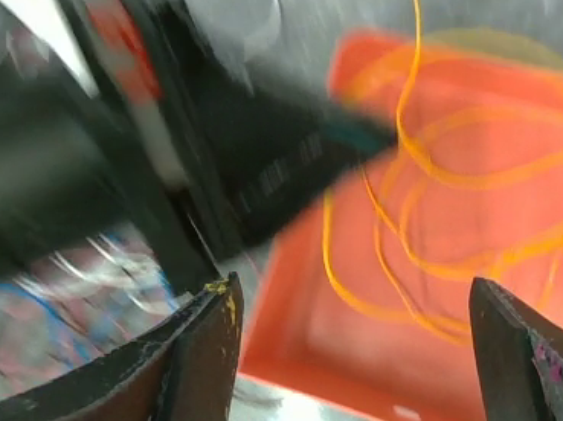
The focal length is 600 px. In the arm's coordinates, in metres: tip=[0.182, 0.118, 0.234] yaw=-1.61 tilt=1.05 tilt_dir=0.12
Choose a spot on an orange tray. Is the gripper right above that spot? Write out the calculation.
Orange tray: pixel (394, 374)
Spot straight below the gripper: (452, 304)
Gap right in the image ≈ -0.036 m
Gap up in the image ≈ -0.041 m
Image right, in the arm's axes = (cos(yaw), sin(yaw)) = (cos(-1.61), sin(-1.61)) = (-0.039, -0.999)
Image up, in the arm's axes = (-sin(yaw), cos(yaw)) = (0.999, -0.039)
Move = gap right * image right + gap up * image up = -0.036 * (-0.039, -0.999) + (-0.041) * (0.999, -0.039) = (-0.040, 0.038) m
New position = tip + move = (0.182, 0.118) + (-0.040, 0.038) = (0.142, 0.156) m
Length of the move = sqrt((-0.040)^2 + 0.038^2) = 0.055 m
Lined up (within 0.02 m)? 0.055 >= 0.02, so no
